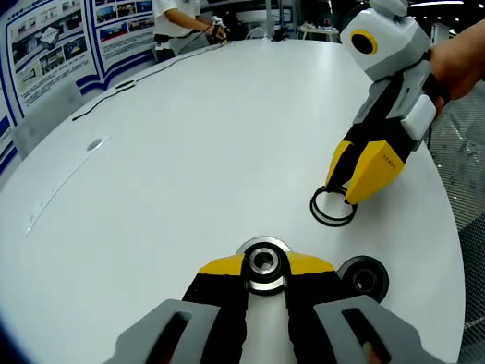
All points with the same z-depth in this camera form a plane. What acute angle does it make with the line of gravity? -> 46°
